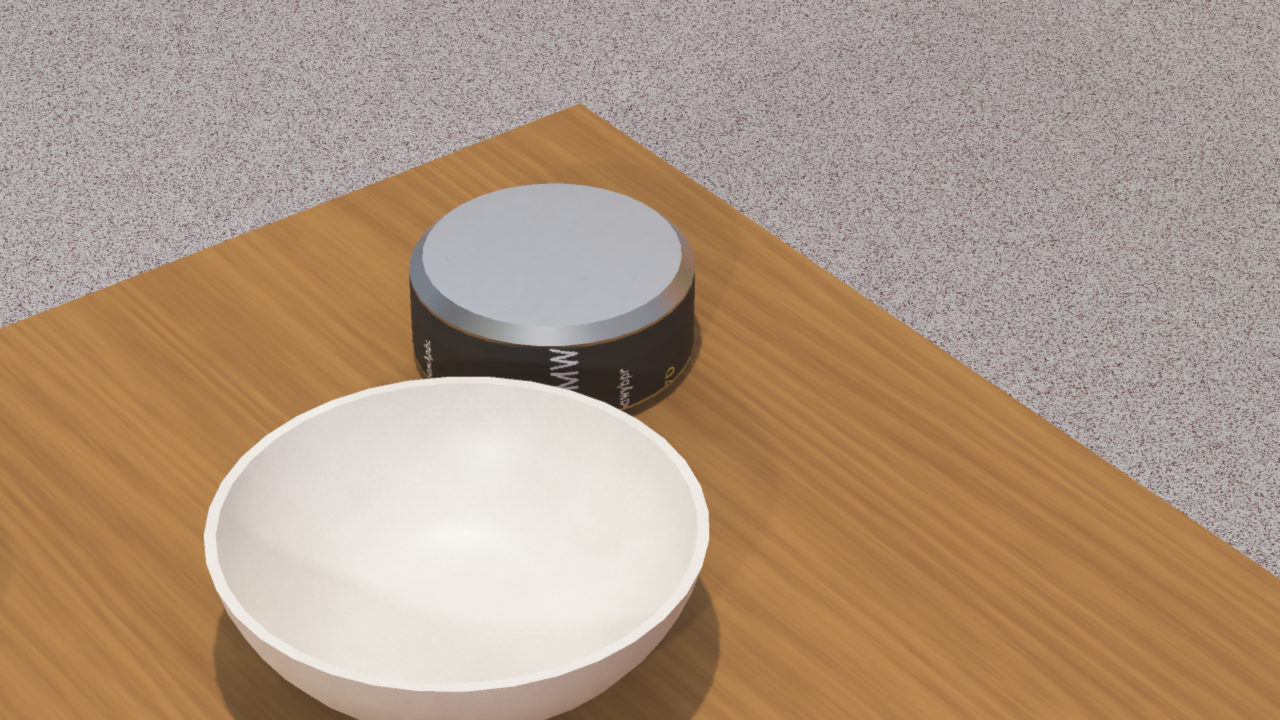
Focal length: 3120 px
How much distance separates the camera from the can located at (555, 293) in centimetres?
90.8 centimeters
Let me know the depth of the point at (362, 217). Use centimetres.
100.5 centimeters
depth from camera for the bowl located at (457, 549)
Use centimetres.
85.9 centimeters
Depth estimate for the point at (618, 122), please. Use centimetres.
224.4 centimeters
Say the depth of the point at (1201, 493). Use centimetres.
189.3 centimeters
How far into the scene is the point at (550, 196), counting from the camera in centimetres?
95.0 centimeters
